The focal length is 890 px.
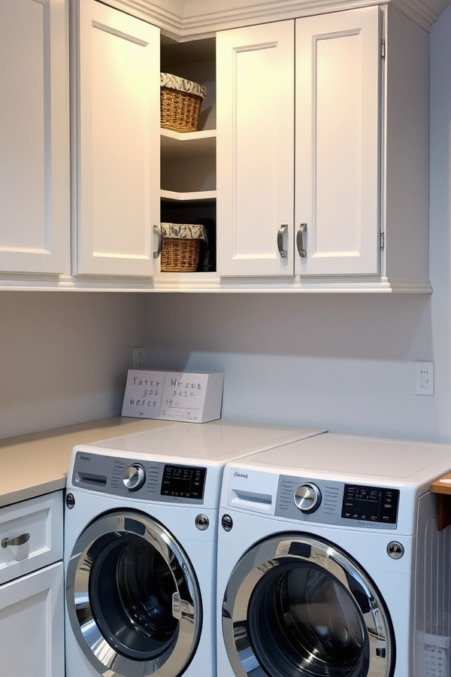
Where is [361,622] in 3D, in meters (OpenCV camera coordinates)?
(0.33, 0.69, 2.17)

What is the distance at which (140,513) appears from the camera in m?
2.46

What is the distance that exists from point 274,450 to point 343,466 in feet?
0.92

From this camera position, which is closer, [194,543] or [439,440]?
[194,543]

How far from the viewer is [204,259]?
3.16 m

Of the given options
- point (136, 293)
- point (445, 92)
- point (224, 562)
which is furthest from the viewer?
point (136, 293)

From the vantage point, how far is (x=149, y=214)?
2930 millimetres

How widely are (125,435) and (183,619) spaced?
26.7 inches

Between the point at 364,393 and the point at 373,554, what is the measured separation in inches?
41.4

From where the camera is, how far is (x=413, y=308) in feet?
9.86

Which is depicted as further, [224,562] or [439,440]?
[439,440]

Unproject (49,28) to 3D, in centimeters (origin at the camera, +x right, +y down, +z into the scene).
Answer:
(-50, -88, 251)

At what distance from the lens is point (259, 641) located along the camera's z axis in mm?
2312

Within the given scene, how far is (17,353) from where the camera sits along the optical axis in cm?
301

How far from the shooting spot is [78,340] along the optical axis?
3289mm

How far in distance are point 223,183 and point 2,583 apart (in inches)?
56.0

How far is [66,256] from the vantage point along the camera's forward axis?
262cm

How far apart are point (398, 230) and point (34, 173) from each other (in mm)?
1114

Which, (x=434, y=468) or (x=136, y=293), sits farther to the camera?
(x=136, y=293)

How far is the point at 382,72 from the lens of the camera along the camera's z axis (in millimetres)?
2654

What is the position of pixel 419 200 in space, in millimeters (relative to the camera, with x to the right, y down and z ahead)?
(633, -450, 2900)

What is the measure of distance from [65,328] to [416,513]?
158cm

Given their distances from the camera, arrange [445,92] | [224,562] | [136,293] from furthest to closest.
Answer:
[136,293] > [445,92] > [224,562]
